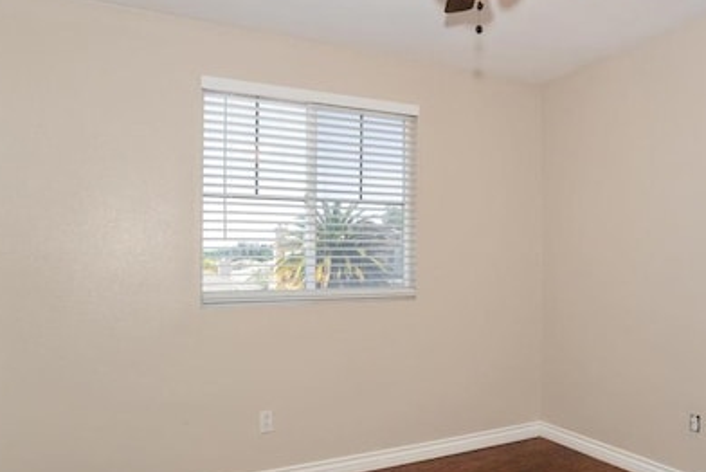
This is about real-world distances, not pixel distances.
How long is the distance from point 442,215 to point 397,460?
1.62 metres

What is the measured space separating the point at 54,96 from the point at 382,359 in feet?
7.25

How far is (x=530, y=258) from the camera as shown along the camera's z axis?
3.93m

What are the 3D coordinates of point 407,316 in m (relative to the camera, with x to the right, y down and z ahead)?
(0.37, 0.52, 3.56)

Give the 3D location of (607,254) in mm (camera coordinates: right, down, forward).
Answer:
(1651, 119, 3395)

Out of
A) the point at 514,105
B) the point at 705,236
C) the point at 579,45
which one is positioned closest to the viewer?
the point at 705,236

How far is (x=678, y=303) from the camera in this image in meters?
2.90

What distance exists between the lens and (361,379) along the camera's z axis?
342 centimetres

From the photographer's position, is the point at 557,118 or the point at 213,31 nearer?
the point at 213,31

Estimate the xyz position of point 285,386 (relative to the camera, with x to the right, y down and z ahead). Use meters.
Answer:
(-0.38, 0.88, 3.26)

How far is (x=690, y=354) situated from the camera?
2.80 metres

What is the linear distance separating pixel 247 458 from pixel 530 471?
1.68 meters

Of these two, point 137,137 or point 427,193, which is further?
point 427,193

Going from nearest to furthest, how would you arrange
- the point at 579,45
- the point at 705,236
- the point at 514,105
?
1. the point at 705,236
2. the point at 579,45
3. the point at 514,105

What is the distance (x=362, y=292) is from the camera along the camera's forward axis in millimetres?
3460

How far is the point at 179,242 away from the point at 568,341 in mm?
2576

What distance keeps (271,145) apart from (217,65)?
0.49m

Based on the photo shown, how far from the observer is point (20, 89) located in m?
2.90

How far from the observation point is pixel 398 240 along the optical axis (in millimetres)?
3638

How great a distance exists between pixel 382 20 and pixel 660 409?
2.71m

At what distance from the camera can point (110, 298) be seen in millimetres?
2984

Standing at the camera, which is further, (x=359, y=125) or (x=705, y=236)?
(x=359, y=125)

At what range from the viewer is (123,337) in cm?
299
